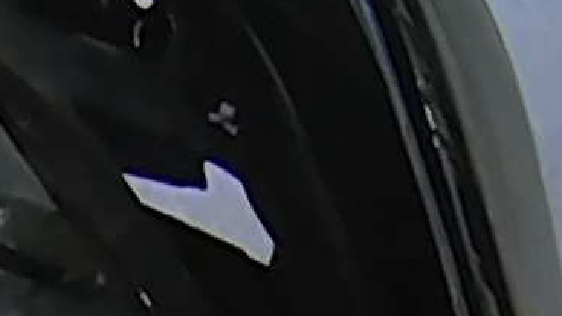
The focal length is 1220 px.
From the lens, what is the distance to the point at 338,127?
1.283 feet

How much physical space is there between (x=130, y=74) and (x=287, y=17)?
7.0 cm

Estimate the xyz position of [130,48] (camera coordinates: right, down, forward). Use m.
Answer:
(-0.042, -0.031, 0.344)

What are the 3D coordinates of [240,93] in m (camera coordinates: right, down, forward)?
(-0.012, -0.019, 0.370)

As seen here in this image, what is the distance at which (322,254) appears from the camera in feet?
1.204

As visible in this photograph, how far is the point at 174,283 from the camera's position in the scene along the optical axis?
30.6 cm

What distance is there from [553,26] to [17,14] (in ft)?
2.731

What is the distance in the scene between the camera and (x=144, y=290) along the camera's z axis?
29.9cm

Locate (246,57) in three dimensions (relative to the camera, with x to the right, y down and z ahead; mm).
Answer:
(-11, -31, 381)

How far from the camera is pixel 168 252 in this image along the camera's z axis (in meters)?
0.309

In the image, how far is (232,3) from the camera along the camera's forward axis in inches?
15.26

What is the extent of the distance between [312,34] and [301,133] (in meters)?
0.033

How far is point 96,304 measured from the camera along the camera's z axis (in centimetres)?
28.0

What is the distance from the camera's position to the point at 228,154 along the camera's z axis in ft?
1.165

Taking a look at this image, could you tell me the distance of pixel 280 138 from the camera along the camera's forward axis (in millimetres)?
376
